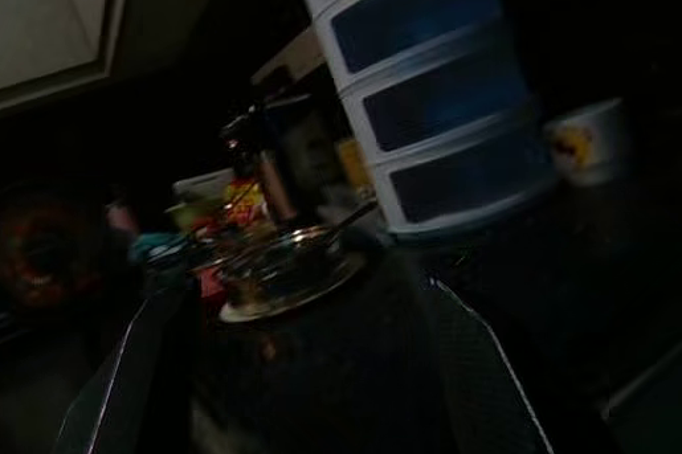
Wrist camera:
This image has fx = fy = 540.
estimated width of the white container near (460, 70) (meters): 0.110
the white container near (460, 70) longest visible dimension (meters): 0.213
